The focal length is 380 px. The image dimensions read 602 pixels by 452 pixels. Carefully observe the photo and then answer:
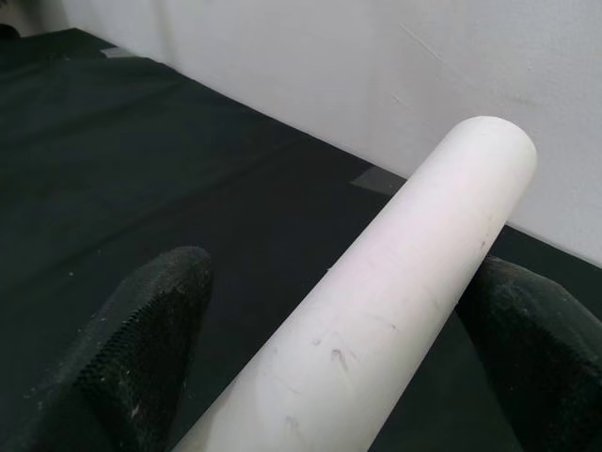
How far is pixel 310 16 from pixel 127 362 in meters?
0.503

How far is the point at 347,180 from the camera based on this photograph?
49.7 cm

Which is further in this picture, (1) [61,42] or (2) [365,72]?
(1) [61,42]

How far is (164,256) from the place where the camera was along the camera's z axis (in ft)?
0.289

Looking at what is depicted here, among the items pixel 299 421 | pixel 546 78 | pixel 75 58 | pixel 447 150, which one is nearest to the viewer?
pixel 299 421

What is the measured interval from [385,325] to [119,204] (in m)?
0.431

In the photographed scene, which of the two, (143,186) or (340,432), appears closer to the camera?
(340,432)

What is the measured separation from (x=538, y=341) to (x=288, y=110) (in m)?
0.555

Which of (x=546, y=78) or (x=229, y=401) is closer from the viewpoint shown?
(x=229, y=401)

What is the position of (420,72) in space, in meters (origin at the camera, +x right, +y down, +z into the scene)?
(0.131, -0.163, 0.420)

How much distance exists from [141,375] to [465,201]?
0.248ft

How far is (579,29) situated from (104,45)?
92.1cm

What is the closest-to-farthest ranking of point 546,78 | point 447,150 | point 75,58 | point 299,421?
1. point 299,421
2. point 447,150
3. point 546,78
4. point 75,58

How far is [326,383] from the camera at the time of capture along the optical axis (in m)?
0.069

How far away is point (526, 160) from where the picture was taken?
0.100 metres

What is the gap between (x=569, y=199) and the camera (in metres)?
0.380

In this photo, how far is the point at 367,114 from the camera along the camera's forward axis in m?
0.491

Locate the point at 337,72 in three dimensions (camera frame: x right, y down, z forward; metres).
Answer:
(0.045, -0.190, 0.492)

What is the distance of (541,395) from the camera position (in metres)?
0.067

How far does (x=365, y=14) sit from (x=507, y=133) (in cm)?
38.8

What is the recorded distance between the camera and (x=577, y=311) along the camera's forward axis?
0.067 metres

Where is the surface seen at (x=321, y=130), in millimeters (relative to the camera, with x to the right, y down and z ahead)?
(28, -131, 556)

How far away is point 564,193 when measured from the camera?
14.98 inches
